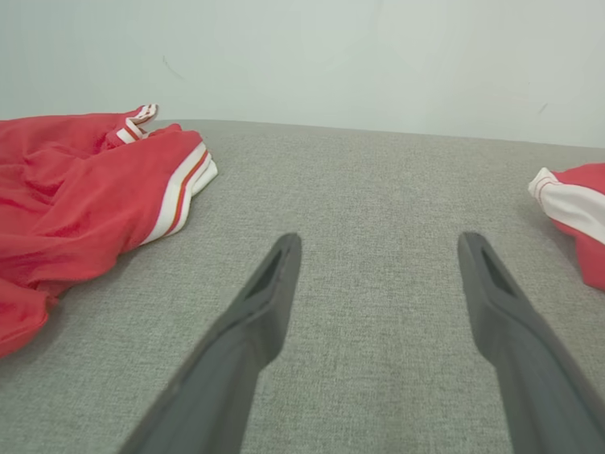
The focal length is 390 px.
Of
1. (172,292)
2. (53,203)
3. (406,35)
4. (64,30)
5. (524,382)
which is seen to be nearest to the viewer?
(524,382)

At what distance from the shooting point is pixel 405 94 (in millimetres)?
609

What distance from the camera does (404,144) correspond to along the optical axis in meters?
0.42

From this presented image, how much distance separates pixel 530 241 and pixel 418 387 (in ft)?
0.48

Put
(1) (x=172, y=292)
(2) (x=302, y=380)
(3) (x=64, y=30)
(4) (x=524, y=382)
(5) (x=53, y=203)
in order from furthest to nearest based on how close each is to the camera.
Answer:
(3) (x=64, y=30) > (5) (x=53, y=203) > (1) (x=172, y=292) > (2) (x=302, y=380) > (4) (x=524, y=382)

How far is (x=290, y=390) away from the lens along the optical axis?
19.5 cm

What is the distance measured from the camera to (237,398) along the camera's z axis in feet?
0.25

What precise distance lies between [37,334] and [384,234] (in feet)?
0.70

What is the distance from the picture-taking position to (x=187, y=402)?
67 mm

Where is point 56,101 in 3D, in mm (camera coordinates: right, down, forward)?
(-412, -213, 743)

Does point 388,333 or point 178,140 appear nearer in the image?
point 388,333

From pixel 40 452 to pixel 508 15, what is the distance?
2.188 feet

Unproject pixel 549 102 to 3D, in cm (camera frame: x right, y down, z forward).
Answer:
(39.3, -20.1, 56.4)

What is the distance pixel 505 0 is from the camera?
51.2 cm

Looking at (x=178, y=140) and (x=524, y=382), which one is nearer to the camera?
(x=524, y=382)

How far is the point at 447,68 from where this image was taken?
22.64 inches

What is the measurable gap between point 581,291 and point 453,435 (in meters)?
0.13

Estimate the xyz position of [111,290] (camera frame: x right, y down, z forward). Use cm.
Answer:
(-11.2, 3.9, 25.7)

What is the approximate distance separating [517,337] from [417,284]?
16.9 centimetres

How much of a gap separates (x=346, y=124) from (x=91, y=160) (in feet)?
1.40

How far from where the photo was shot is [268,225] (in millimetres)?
294

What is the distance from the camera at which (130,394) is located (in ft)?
0.67

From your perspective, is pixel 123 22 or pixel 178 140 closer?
pixel 178 140
